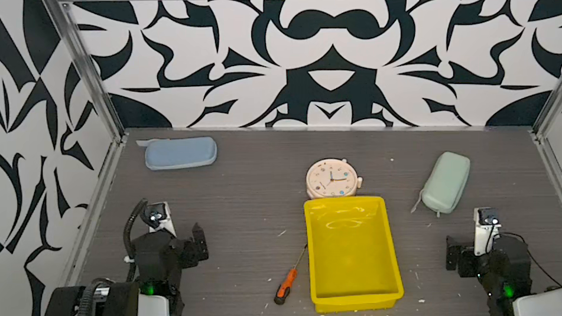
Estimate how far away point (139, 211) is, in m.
0.688
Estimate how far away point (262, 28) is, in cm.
105.0
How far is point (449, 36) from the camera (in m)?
1.070
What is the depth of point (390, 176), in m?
1.128
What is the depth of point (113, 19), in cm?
102.3
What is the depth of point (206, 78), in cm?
116.2
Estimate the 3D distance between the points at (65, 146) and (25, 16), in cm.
29.2
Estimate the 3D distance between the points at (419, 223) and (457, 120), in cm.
37.4
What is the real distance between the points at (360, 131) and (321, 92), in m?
0.165
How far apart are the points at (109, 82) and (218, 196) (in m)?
0.421
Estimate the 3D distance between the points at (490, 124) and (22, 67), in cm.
114.8
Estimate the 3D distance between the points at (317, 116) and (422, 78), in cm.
30.0
